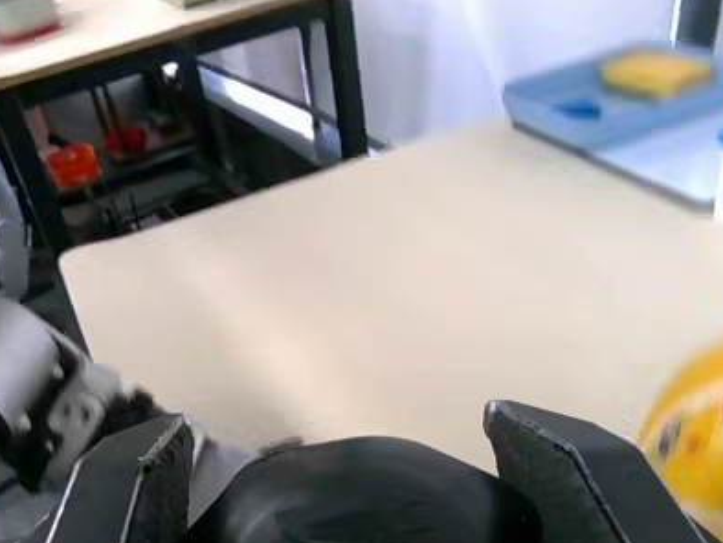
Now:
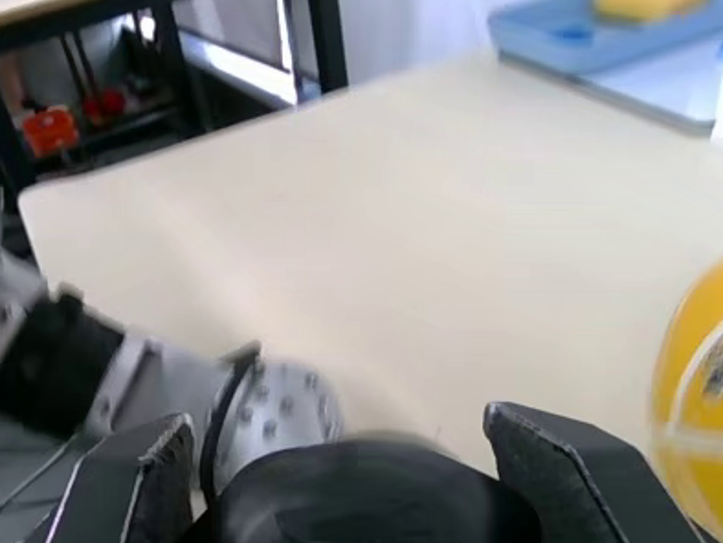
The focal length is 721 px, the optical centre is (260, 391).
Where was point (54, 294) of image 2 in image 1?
[128, 394]
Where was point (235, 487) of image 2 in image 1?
on the gripper
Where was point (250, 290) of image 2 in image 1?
[284, 360]
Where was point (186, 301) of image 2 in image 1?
[224, 369]
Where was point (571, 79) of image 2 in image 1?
[580, 153]
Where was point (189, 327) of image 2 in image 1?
[229, 395]
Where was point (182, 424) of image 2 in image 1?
on the gripper
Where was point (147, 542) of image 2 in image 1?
on the gripper
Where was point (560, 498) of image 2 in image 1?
on the gripper
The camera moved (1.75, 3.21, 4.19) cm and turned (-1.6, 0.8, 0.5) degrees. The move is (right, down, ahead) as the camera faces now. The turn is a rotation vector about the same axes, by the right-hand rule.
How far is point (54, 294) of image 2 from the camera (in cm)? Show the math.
Match in image 1: (128, 394)
Lens distortion: small
Corrected for the turn = (128, 394) rotated by (1.6, -0.8, -0.5) degrees = (117, 375)
Parallax in y = 375 - 294 = 81 px
Pixels from centre = 375 - 391 = -16 px
Depth = (focal length · move down - pixels from centre · move ahead) / parallax = (721 · 3.21 - (-16) · 4.19) / 81 = (2314.41 - (-67.04)) / 81 = 2381.45 / 81 = 29.4 cm
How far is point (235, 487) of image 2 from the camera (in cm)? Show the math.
Match in image 1: it moves with the camera, so can't triangulate
Depth ≈ 8.6 cm
